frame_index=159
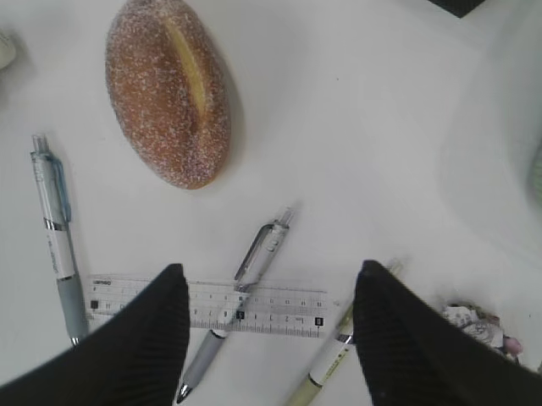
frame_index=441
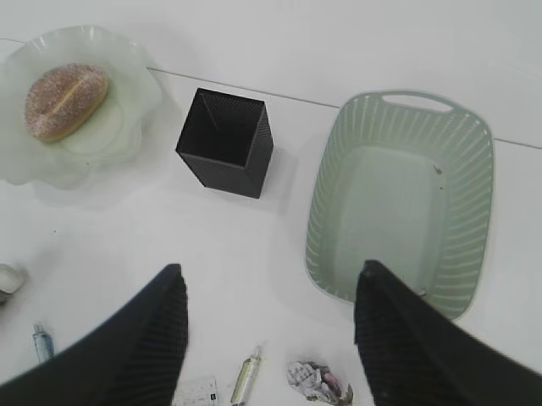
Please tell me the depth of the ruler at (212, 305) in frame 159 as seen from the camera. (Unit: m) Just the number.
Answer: 0.271
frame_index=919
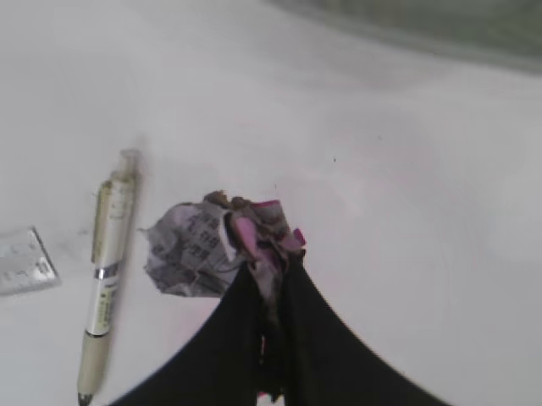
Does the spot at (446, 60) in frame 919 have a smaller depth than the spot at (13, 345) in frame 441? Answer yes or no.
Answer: Yes
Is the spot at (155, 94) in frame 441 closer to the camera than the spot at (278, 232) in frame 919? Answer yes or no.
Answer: No
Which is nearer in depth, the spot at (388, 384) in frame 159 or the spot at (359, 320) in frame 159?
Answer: spot at (388, 384) in frame 159
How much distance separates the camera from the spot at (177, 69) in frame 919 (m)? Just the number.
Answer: 0.176
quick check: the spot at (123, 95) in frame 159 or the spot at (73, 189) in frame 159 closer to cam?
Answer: spot at (123, 95) in frame 159
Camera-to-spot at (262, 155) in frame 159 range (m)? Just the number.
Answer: 0.273
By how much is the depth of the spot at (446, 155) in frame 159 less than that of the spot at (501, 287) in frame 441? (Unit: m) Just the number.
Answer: 0.163
